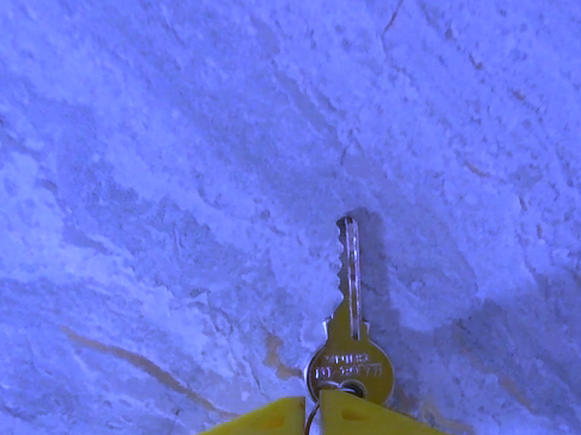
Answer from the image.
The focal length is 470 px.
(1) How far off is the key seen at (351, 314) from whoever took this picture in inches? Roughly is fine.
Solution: 4in.
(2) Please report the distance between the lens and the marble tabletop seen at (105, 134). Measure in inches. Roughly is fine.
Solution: 4in.
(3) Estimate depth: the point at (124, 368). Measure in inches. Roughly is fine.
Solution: 4in.
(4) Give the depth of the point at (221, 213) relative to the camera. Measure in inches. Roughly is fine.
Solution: 4in.
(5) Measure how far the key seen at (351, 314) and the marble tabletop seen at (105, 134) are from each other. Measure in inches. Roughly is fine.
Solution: 2in.
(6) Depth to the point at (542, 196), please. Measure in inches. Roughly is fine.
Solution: 4in.
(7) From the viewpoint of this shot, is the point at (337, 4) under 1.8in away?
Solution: No.
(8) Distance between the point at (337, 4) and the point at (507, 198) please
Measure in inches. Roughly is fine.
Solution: 2in.
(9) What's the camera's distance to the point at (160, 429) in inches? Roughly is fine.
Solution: 4in.
